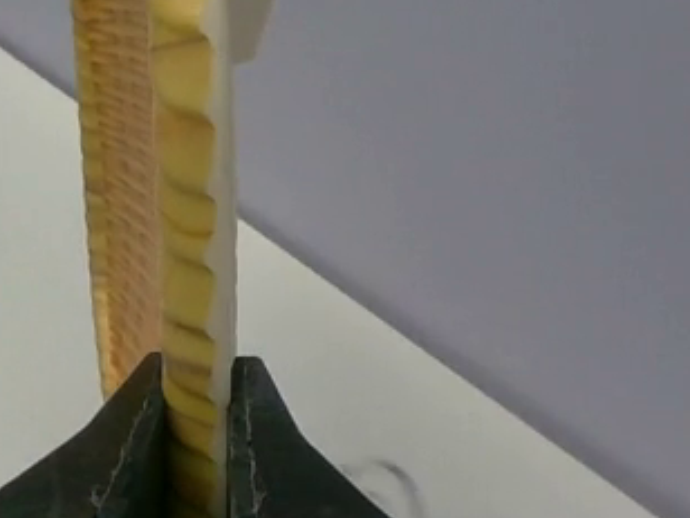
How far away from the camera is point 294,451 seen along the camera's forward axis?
98 mm

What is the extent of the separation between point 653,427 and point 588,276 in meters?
0.148

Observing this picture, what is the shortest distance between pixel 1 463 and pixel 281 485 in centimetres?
51.7

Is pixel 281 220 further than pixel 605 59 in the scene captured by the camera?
Yes

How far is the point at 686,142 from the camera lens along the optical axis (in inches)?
19.69

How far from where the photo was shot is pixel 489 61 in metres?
0.519

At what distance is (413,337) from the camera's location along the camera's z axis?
717mm

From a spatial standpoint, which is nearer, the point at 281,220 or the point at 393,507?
the point at 393,507

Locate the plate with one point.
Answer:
(148, 66)

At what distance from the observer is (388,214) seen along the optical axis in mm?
640

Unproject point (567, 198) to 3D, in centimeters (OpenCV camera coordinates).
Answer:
(13.5, -3.7, 56.1)

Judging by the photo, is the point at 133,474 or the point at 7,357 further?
the point at 7,357

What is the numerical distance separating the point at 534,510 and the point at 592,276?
0.197 m

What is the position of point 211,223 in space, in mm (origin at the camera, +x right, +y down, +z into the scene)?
(-17, -4, 107)

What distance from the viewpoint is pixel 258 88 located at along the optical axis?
61.1cm

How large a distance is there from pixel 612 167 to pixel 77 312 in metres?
0.367

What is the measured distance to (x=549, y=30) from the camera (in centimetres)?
48.9

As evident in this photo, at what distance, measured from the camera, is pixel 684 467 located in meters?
0.685
